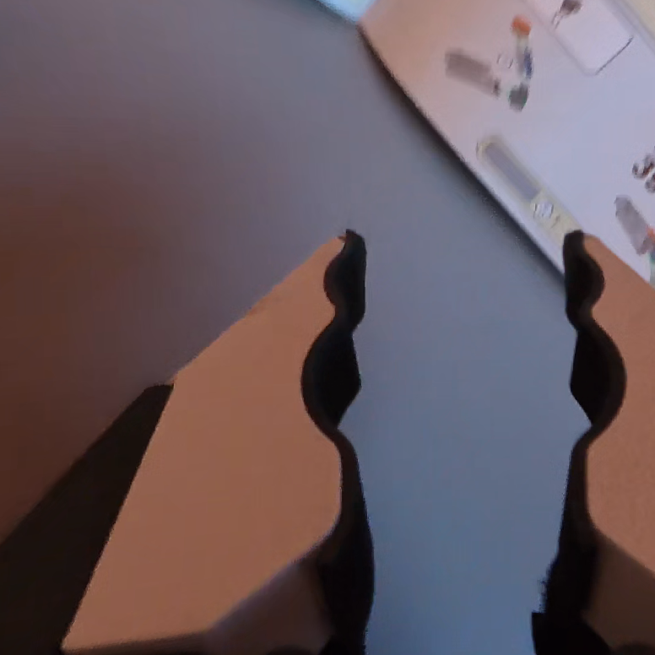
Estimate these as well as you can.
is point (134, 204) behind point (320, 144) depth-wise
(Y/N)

N.

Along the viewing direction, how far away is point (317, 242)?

Approx. 187 mm.

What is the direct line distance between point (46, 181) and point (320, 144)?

Approx. 75 mm.

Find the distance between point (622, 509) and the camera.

Approx. 70 mm.

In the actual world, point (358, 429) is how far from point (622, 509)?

Approx. 99 mm.

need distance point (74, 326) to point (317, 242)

Approx. 64 mm.

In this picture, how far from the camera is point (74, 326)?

Approx. 150 mm.

